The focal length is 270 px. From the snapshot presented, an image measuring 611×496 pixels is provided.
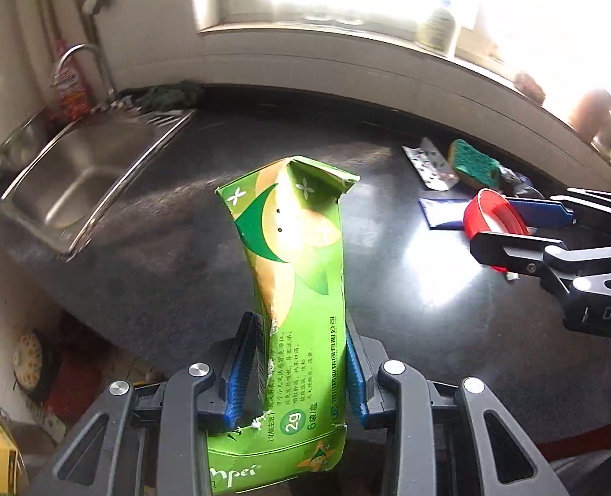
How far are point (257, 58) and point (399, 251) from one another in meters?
0.447

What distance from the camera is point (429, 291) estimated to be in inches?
11.26

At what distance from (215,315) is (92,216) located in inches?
10.30

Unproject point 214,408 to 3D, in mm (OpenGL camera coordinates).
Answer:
(-25, -45, -63)

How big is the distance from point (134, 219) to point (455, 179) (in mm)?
483

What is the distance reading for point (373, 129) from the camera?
47.1cm

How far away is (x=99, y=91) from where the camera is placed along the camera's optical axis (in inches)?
19.96

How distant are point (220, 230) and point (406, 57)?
1.391 ft

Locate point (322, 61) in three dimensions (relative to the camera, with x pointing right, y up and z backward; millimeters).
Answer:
(35, 345, -416)

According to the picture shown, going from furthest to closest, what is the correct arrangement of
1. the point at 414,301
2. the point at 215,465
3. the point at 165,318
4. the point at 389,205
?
1. the point at 389,205
2. the point at 414,301
3. the point at 165,318
4. the point at 215,465

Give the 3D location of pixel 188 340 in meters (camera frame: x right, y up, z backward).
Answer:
(-0.116, -0.092, -0.240)

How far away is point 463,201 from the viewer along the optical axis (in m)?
0.366

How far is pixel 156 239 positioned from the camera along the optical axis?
0.305 meters

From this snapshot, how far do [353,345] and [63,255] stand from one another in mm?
417

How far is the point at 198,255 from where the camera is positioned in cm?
29.6

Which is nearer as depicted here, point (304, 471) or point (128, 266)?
point (304, 471)

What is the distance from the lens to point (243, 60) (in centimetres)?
44.2

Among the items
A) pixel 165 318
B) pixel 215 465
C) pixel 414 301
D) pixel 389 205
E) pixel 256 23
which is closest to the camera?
pixel 215 465

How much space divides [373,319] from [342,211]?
0.146 meters

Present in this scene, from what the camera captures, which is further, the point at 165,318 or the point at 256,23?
the point at 256,23

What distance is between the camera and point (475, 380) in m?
0.065

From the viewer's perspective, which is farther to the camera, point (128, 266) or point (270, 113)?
point (270, 113)

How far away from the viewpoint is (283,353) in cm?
7.4
